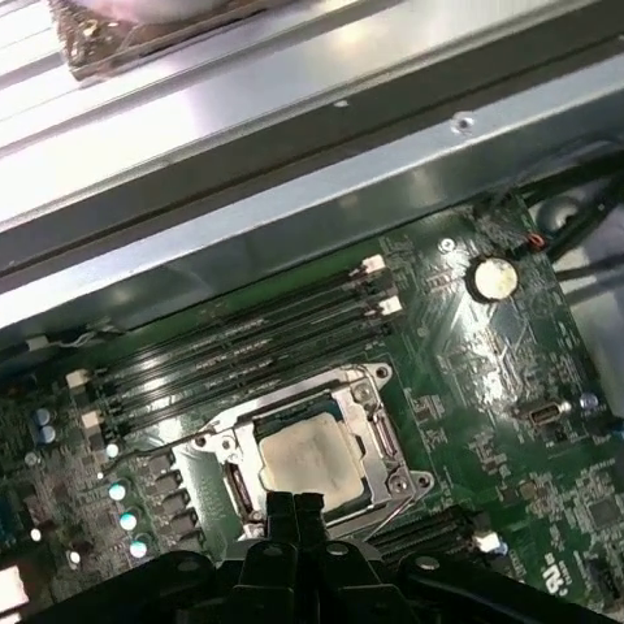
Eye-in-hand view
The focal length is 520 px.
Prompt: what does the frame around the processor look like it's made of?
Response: it looks like it's made of metal.

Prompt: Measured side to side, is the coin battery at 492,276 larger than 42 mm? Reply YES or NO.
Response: NO

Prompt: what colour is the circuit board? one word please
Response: green

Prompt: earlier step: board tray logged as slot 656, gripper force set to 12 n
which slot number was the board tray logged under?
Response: the board tray was logged as slot 656.

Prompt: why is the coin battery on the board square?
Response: it isn't square, the coin battery is round.

